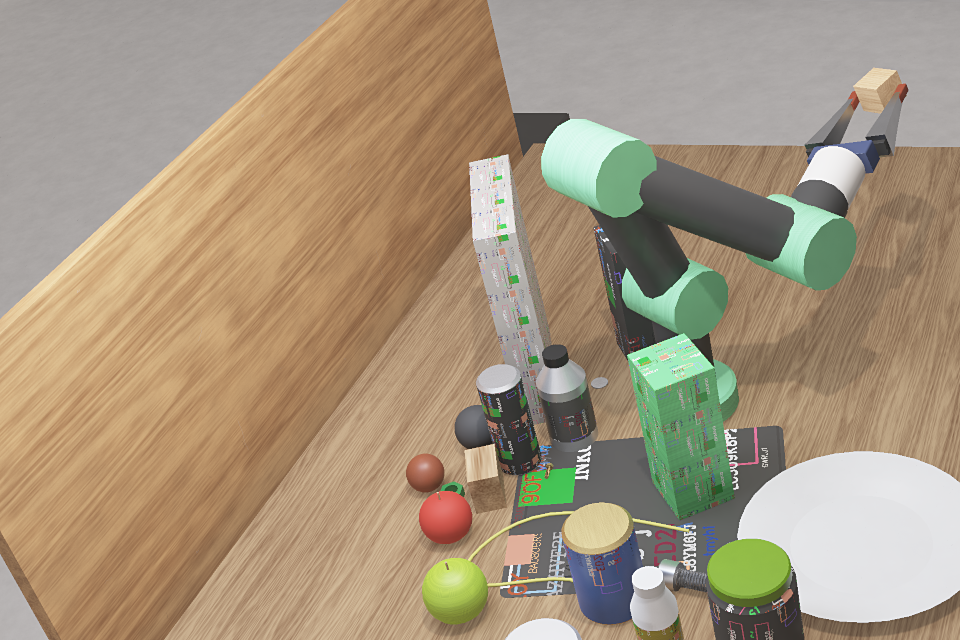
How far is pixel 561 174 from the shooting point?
4.803ft

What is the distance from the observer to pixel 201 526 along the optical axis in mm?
1673

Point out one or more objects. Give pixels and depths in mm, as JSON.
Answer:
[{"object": "jar", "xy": [753, 592], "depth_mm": 1279}, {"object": "box", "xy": [682, 425], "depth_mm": 1480}]

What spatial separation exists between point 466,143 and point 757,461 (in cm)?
83.4

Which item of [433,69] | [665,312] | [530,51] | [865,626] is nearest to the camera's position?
[865,626]

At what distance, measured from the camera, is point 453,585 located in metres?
1.46

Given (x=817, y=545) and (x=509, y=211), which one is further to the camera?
(x=509, y=211)

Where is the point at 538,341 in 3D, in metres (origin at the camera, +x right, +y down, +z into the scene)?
(0.070, 0.026, 1.673)

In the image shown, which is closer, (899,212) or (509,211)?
(509,211)

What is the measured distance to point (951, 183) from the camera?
78.12 inches

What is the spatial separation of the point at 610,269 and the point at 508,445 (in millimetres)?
259

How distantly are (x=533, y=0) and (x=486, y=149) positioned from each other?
2717mm

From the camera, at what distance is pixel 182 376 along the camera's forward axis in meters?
1.62

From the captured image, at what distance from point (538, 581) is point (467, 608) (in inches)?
3.83

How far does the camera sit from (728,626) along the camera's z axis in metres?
1.31

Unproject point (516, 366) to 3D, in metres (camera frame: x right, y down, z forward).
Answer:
(0.044, 0.056, 1.693)

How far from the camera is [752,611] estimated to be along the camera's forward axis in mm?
1285

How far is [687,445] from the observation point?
1.50 metres
